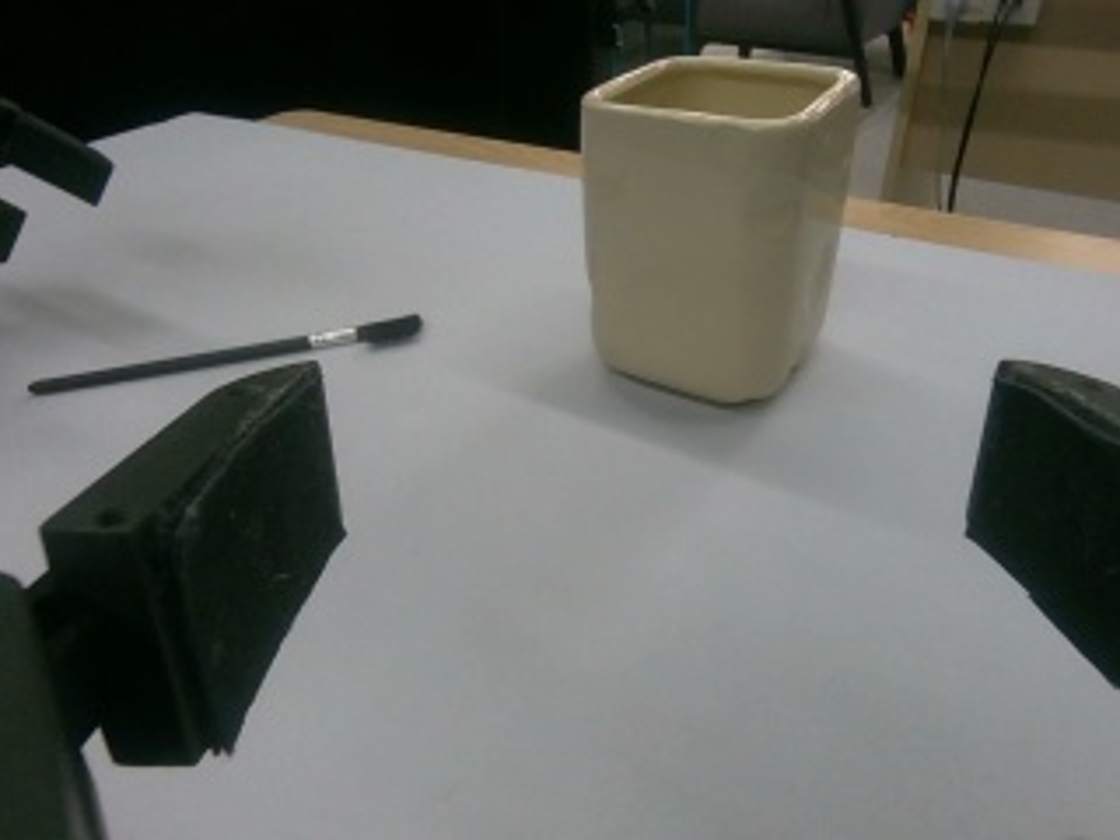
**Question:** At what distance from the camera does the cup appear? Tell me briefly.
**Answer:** About 24.7 centimetres.

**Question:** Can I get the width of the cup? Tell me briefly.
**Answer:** About 9.6 centimetres, judging by the image.

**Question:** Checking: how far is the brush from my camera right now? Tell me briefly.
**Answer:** The brush sits about 33.4 centimetres away.

